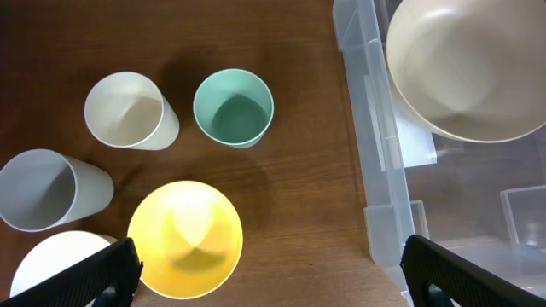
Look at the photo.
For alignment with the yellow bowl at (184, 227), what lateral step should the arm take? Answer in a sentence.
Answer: Centering the tool tip on the yellow bowl calls for a sideways translation of 10.7 centimetres to the left.
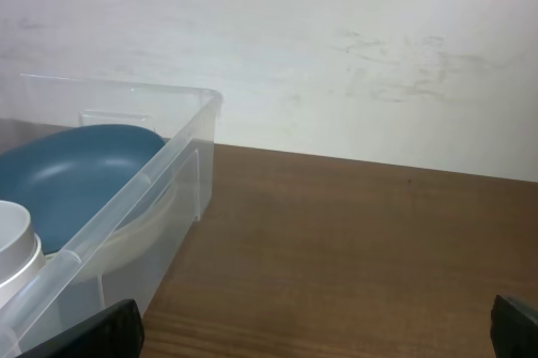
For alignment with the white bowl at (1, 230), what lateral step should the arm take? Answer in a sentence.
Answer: Centering the tool tip on the white bowl at (1, 230) calls for a sideways translation of 17.3 centimetres to the left.
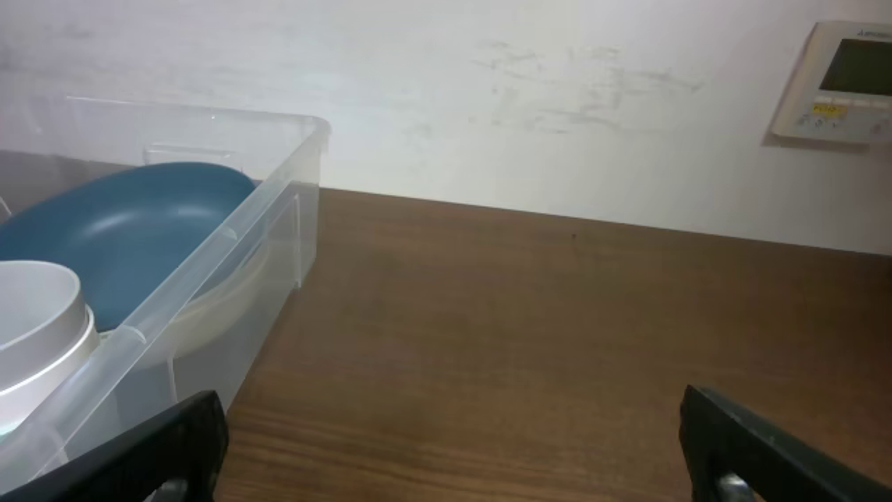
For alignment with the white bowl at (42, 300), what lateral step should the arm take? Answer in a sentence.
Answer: Centering the tool tip on the white bowl at (42, 300) calls for a sideways translation of 17.3 centimetres to the left.
